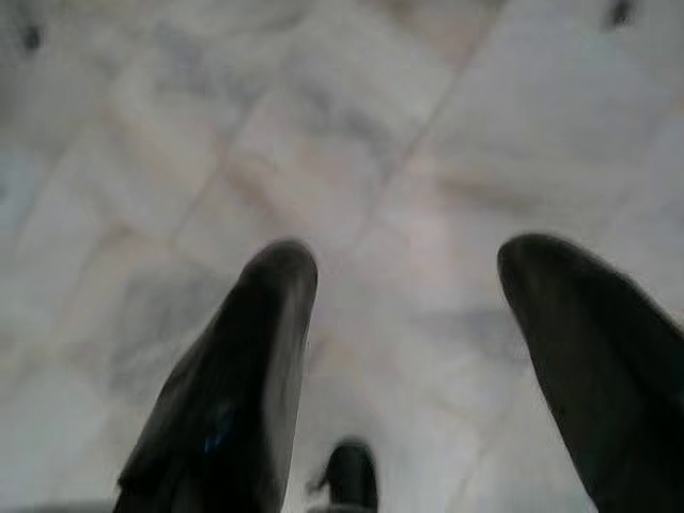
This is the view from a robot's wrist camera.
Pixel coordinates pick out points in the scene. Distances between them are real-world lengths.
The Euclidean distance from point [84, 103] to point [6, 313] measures 41.3 cm.
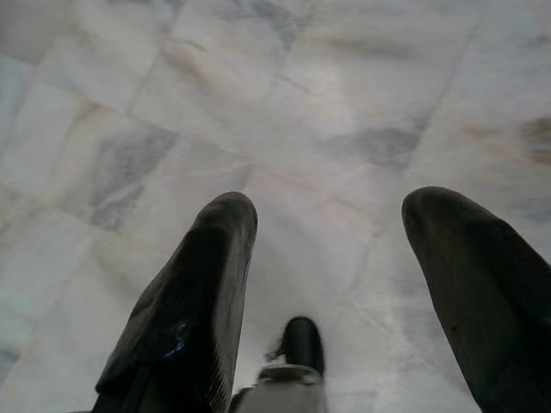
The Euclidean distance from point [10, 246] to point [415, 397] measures 88.1 cm.
